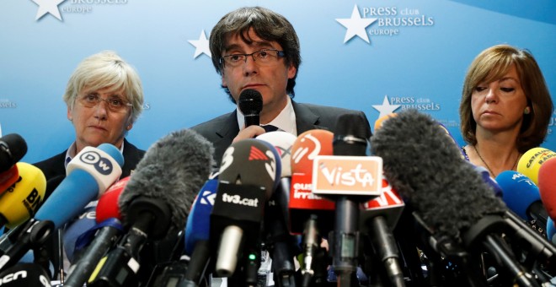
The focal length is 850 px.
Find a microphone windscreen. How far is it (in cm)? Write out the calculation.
Position in the image: (433, 174)
Endpoints: (386, 121), (475, 221)
Size in pixels = √((475 − 386)² + (221 − 121)²) = 134 px
Actual size ≈ 17.4 cm
Depth = focal length × actual size / size in pixels = 850 × 17.4 / 134 = 110.4 cm
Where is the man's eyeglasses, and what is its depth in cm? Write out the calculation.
Position in the image: (256, 57)
Endpoints: (220, 62), (285, 54)
Size in pixels = √((285 − 220)² + (62 − 54)²) = 65 px
Actual size ≈ 14.4 cm
Depth = focal length × actual size / size in pixels = 850 × 14.4 / 65 = 188.3 cm
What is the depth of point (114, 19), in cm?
238.6
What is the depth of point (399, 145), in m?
1.12
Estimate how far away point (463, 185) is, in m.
1.09
